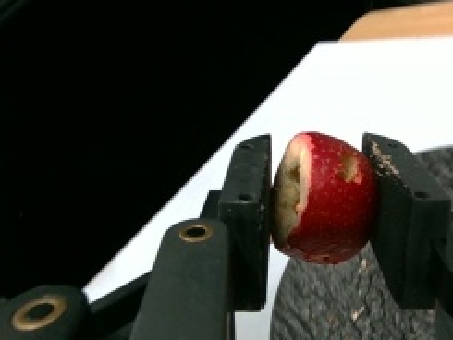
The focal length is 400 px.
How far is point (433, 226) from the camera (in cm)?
7.3
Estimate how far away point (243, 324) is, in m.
0.32
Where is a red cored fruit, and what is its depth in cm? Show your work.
Position in the image: (324, 198)
Opposite edges: (318, 261), (332, 138)
Apparent size = sqrt((332 - 318)**2 + (261 - 138)**2) = 124 px
Real size ~ 2.8 cm
Depth = focal length * real size / apparent size = 400 * 2.8 / 124 = 9.0 cm
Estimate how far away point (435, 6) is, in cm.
51.0
